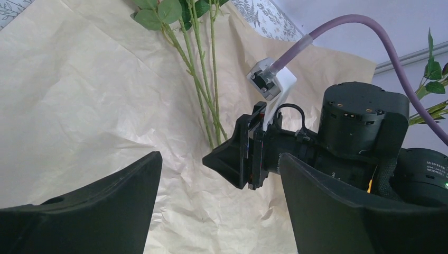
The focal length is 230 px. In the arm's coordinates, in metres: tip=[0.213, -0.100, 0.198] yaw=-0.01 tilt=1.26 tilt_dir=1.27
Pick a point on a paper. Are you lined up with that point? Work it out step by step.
Paper: at (100, 107)
Spot straight below the gripper: (124, 174)
Offset right in the picture ≈ -0.040 m
Offset up in the picture ≈ 0.081 m
Picture right, in the arm's axes = (cos(yaw), sin(yaw)) = (cos(-0.01), sin(-0.01)) = (1.000, -0.010)
Picture up, in the arm's axes = (-sin(yaw), cos(yaw)) = (0.010, 1.000)
Move = offset right × picture right + offset up × picture up = -0.040 × (1.000, -0.010) + 0.081 × (0.010, 1.000) = (-0.039, 0.081) m
Target = tip + move = (0.213, -0.100) + (-0.039, 0.081) = (0.174, -0.019) m
Distance to move = √((-0.039)² + 0.081²) = 0.090 m
Lined up (within 0.02 m)? 0.090 ≥ 0.02, so no
